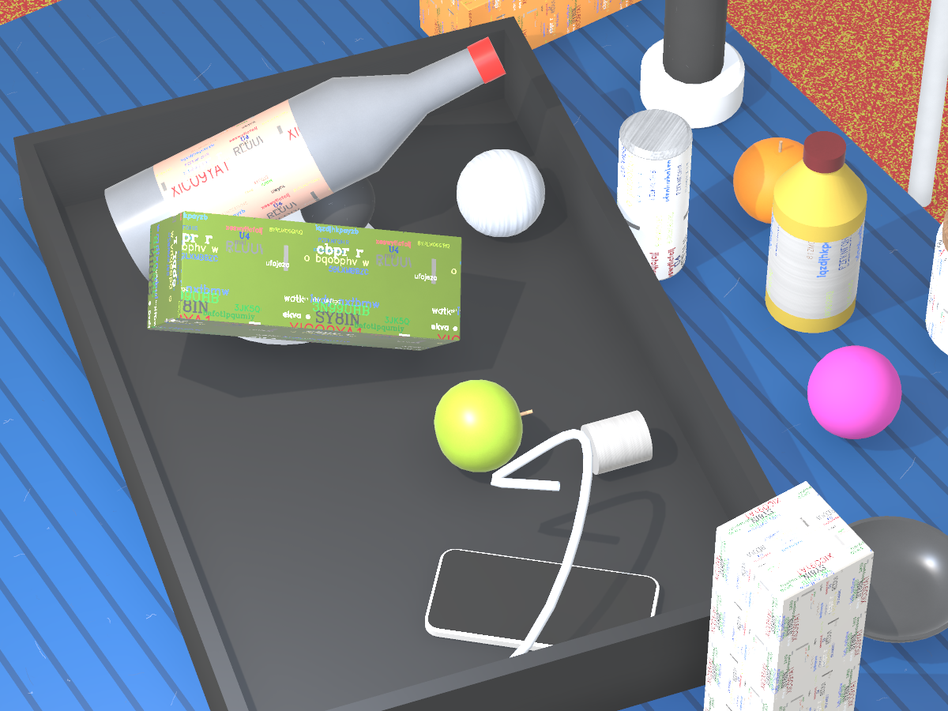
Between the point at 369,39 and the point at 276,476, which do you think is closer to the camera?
the point at 276,476

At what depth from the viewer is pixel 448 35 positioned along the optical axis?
2.517 m

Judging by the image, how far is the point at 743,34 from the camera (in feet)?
13.011

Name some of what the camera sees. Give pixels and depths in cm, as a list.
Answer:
- bottle (816,238): 233.0 cm
- cylinder (618,442): 228.4 cm

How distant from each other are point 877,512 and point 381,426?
1.177 ft

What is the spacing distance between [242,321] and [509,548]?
24.3 cm

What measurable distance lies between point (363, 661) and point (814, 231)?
0.452m

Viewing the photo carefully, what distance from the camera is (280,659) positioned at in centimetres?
219.7

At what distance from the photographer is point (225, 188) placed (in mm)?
2346

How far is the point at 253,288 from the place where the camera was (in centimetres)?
226.4

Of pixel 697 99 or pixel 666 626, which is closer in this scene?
pixel 666 626

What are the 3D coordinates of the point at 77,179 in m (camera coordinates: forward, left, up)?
(2.479, 0.303, 0.134)

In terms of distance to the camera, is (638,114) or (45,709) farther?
(638,114)

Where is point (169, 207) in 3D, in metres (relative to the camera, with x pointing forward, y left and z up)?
(2.348, 0.220, 0.107)

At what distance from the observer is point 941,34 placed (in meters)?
3.564

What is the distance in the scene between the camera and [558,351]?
2.388 meters

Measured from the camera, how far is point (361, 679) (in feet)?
7.170

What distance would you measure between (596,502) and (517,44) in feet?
1.348
